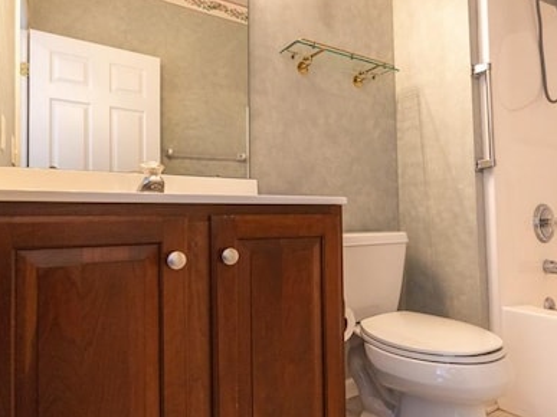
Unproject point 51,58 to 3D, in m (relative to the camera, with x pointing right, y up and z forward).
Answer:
(-0.66, 0.45, 1.24)

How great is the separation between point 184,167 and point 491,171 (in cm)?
117

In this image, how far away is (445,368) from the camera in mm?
1007

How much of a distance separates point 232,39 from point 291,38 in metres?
0.27

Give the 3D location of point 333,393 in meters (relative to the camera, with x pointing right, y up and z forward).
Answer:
(0.14, -0.46, 0.97)

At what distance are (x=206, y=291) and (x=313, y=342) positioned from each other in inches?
12.0

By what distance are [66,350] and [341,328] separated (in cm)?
60

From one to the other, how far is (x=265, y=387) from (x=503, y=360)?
661 millimetres

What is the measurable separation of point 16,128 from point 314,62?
42.5 inches

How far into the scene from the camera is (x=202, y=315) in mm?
822

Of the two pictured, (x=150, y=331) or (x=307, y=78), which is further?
(x=307, y=78)

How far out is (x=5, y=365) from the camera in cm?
67

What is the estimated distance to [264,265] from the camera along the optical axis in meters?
0.89

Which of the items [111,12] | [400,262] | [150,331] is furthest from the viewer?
[400,262]

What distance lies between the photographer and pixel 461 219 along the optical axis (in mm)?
1534

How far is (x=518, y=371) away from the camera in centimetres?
141

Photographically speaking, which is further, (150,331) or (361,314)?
(361,314)

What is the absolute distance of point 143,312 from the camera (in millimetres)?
772

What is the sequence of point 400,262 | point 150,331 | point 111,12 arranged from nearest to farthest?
point 150,331 < point 111,12 < point 400,262

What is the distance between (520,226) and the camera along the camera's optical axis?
1548mm

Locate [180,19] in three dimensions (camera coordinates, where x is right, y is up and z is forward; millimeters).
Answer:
(-334, 666, 1423)

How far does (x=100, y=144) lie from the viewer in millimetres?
1268

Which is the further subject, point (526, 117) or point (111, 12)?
point (526, 117)
